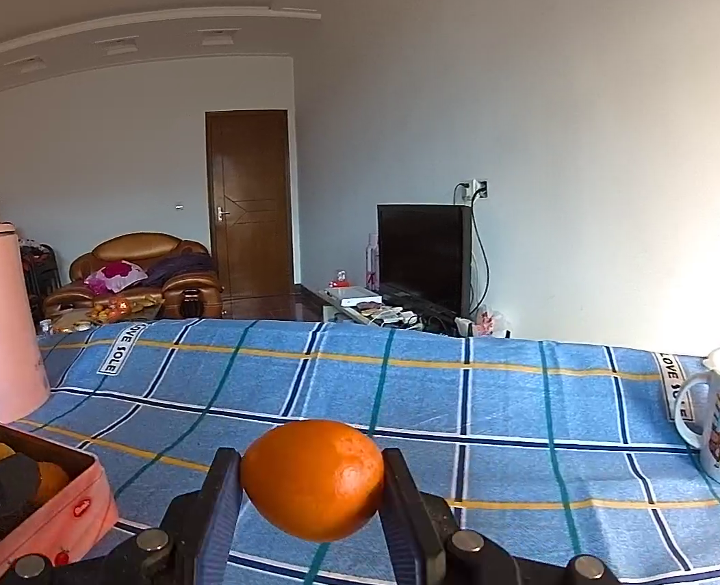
From the lens, the spot at (57, 96) is about 3.22 m away.
Seen from the camera, of the spot at (23, 133) and the spot at (373, 559) the further one is the spot at (23, 133).
The spot at (515, 250) sits 1.55 m from the camera.
The spot at (264, 239) has a depth from the camera of 4.49 m.
